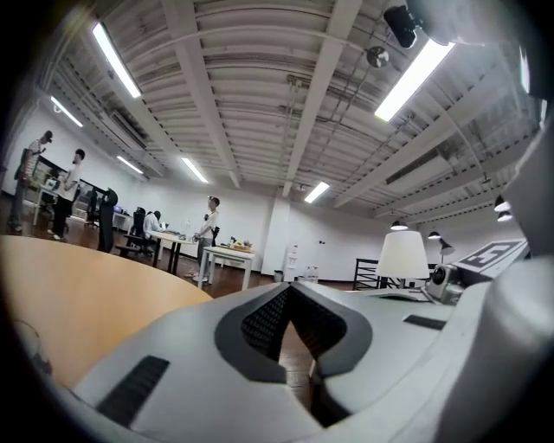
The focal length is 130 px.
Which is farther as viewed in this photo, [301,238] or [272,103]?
[301,238]

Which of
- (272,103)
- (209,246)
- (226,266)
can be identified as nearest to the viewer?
(272,103)

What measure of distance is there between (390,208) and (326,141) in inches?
131.53

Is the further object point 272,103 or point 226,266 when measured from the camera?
point 226,266

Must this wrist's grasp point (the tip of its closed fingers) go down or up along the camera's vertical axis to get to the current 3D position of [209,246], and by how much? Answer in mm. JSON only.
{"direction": "down", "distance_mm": 500}

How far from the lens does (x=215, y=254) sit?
70.72 inches

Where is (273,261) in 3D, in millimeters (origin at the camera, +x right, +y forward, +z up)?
(-388, 3583, -1271)

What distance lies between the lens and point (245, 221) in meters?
3.831

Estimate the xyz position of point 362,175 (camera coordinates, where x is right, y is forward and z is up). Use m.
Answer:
(1.777, 2.745, 0.994)

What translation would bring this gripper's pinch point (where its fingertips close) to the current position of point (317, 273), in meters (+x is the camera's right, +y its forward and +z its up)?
(0.899, 3.532, -1.637)

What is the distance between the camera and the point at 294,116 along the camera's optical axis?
1.683 metres

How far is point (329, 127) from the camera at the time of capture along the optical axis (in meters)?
1.761

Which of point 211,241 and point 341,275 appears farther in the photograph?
point 341,275

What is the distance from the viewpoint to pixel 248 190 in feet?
13.129

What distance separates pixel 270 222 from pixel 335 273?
8.705 ft

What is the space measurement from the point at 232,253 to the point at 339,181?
3.018 m

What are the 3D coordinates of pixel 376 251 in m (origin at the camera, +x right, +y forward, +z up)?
(3.431, 4.302, -1.304)

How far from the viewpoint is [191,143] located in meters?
2.398

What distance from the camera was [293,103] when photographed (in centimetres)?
144.9

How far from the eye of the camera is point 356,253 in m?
4.134

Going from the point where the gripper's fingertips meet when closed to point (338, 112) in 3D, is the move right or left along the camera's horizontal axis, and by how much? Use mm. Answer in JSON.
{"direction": "right", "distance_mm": 727}

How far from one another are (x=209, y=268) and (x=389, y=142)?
3.982m

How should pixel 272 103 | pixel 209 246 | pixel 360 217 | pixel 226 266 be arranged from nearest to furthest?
pixel 272 103, pixel 209 246, pixel 226 266, pixel 360 217

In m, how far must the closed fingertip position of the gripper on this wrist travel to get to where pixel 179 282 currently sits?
0.636

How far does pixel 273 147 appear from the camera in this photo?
2438 mm

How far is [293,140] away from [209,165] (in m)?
2.652

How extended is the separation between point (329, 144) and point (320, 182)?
722mm
